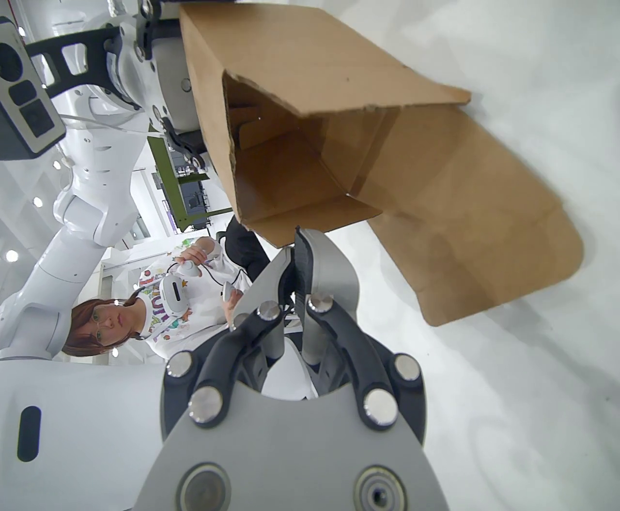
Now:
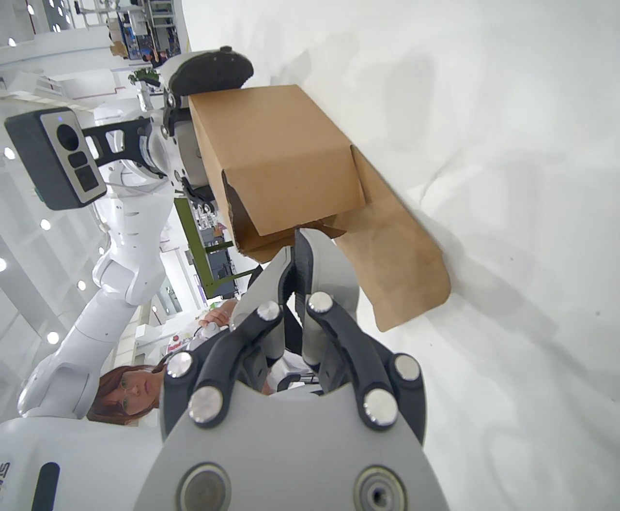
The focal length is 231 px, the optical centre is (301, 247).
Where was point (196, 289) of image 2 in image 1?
[165, 215]
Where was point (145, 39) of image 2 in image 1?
out of view
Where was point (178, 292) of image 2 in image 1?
[145, 216]
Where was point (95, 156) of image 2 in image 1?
[49, 81]
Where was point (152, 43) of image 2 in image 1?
out of view
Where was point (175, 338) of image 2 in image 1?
[147, 272]
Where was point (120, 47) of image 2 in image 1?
out of view
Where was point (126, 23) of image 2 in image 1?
out of view
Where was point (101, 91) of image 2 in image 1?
out of view
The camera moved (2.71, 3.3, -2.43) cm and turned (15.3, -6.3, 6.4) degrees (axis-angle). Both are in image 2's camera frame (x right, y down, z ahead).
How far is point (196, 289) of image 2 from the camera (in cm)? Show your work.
In image 1: (165, 215)
Lens distortion: small
Without the rotation = (165, 215) rotated by (-15.3, 6.3, -6.4) degrees = (197, 290)
Parallax in x = 197 − 196 = 1 px, too small to triangulate
Depth ≈ 586.4 cm
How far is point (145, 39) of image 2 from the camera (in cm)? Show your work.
In image 1: out of view, so can't triangulate
Depth ≈ 429.2 cm
